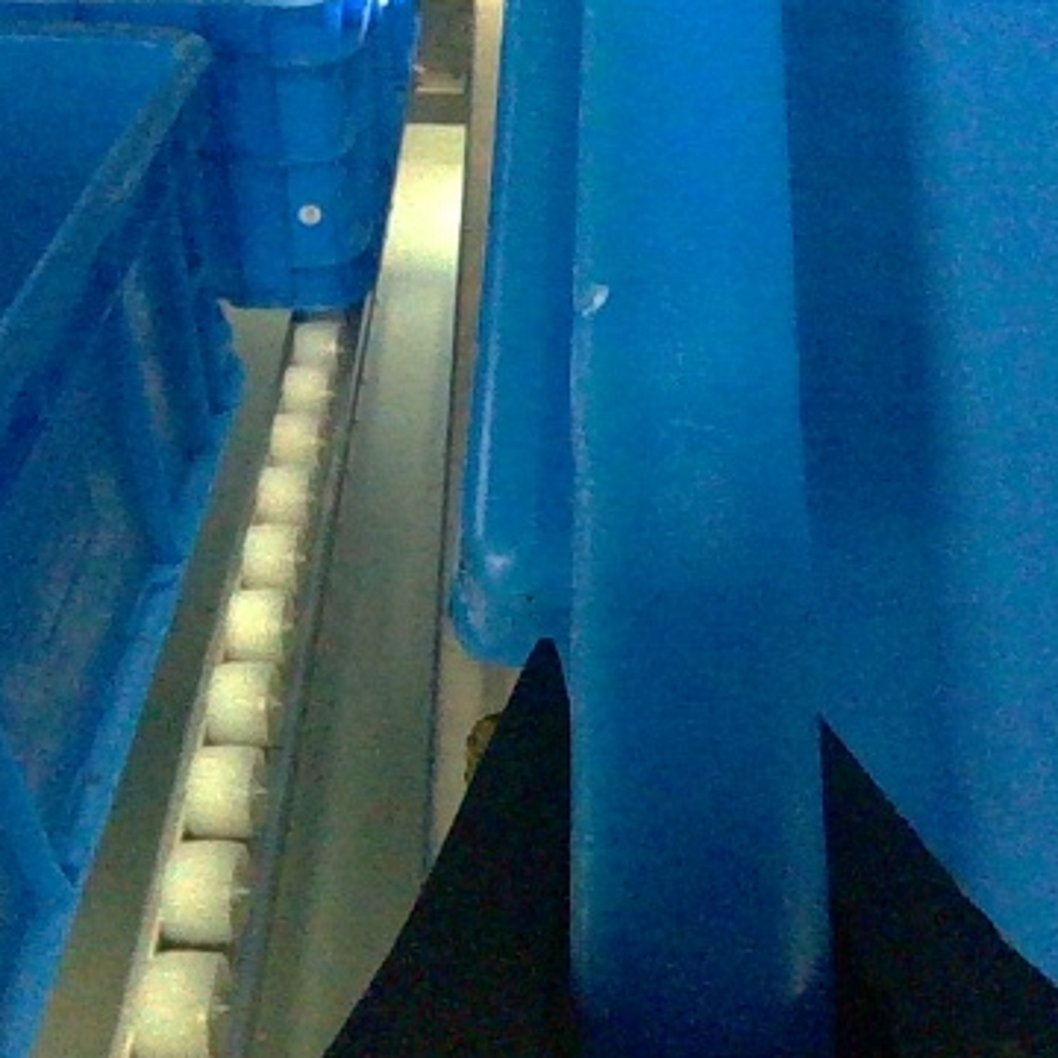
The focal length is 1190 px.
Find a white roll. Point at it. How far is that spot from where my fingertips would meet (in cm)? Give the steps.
Where the fingertips would meet: at (629, 687), depth ≈ 10.0 cm
White roll: at (210, 874), depth ≈ 37.3 cm
Ahead = object depth − fingertip depth = 37.3 − 10.0 = 27.3 cm
Right of the fingertips ≈ -10.8 cm
Down from the fingertips ≈ 12.1 cm
Straight-line distance = √(ahead² + right² + down²) = √(27.3² + (-10.8)² + 12.1²) = 31.8 cm
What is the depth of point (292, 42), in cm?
50.0
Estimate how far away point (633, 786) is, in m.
0.070
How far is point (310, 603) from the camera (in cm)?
47.5
